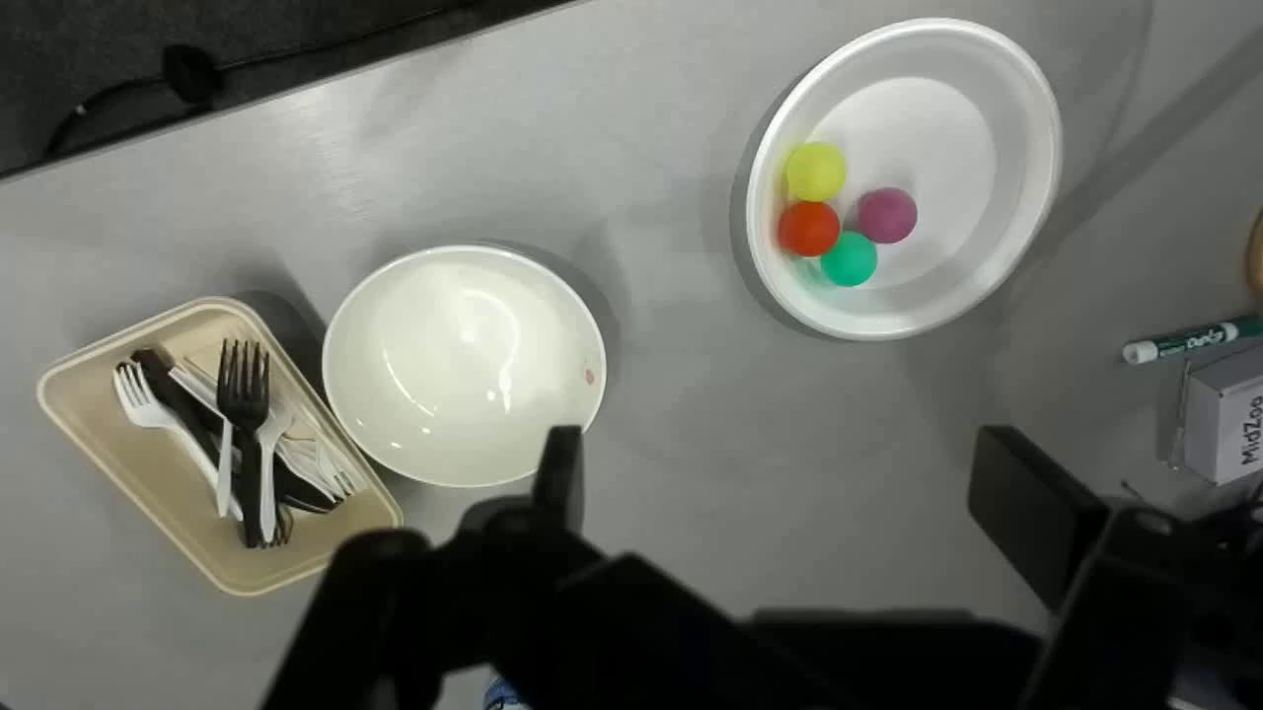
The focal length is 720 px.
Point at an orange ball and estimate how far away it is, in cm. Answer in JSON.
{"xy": [809, 228], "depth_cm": 48.2}
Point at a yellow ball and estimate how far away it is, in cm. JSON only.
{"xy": [817, 164], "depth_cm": 47.4}
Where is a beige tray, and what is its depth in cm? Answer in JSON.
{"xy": [138, 455], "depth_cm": 50.5}
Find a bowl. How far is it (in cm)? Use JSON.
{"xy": [931, 102], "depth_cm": 49.6}
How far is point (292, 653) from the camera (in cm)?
8.9
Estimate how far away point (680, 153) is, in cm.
48.9
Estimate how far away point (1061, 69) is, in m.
0.499
